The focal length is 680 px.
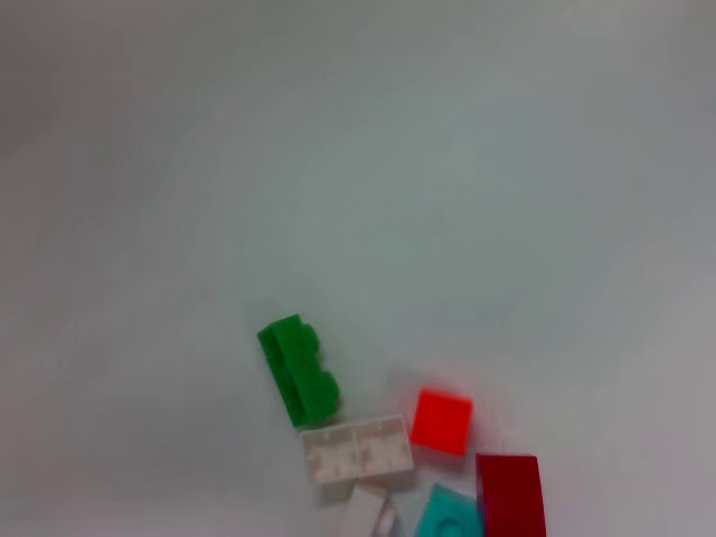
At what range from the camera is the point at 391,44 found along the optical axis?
0.684 feet

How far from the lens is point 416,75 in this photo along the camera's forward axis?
207mm

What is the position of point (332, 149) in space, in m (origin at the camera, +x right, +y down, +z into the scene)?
(-0.006, -0.038, 0.211)

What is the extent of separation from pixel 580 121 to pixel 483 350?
0.239ft

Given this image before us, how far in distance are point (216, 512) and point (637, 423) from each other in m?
0.129

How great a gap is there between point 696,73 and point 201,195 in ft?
0.493

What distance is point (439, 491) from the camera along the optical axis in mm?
197

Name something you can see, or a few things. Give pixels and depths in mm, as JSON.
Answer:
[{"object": "bright red block", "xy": [442, 422], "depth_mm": 196}, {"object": "dark red block", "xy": [512, 493], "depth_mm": 187}, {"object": "green block", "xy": [299, 370], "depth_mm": 197}, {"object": "teal block", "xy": [450, 517], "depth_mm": 193}, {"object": "white block", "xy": [356, 450], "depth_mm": 199}]

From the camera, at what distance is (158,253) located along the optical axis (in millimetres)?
218

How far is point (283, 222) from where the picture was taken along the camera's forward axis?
0.212 meters

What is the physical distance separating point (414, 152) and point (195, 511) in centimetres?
13.0

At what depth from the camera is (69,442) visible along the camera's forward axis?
22.1cm

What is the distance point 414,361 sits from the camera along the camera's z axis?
20.6cm

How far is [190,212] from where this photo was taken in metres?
0.217

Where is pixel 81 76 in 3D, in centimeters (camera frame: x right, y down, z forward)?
(-8.7, -6.4, 22.3)
